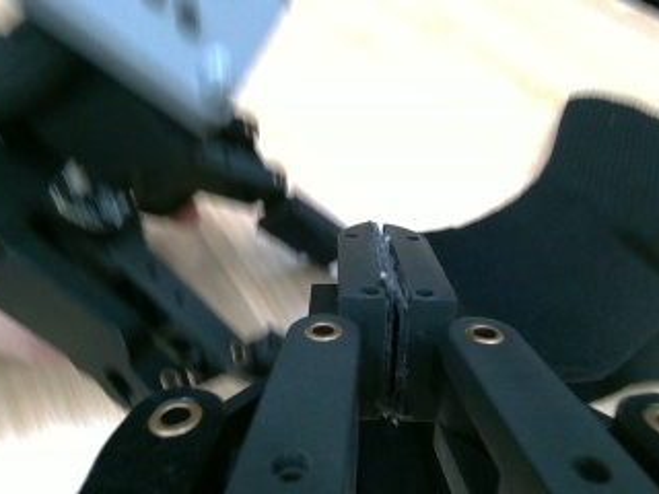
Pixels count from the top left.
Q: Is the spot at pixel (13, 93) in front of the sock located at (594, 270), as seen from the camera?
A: Yes.
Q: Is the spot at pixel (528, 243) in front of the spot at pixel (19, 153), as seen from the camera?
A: No.
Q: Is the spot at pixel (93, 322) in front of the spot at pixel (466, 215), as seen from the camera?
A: Yes.
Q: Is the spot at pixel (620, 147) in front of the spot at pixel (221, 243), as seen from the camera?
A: No.
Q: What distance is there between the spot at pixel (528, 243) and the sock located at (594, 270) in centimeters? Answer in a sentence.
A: The distance of the spot at pixel (528, 243) from the sock located at (594, 270) is about 3.2 cm.
